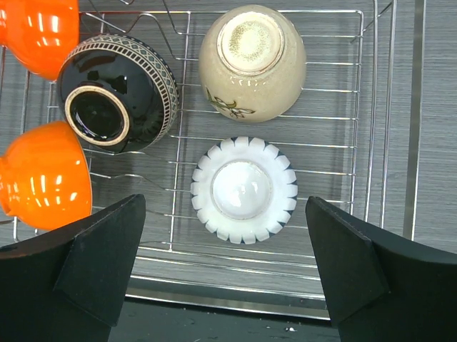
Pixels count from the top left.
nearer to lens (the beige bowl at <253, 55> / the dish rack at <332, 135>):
the beige bowl
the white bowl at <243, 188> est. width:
0.103 m
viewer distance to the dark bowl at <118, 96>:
0.224 m
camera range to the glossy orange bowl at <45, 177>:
0.240 m
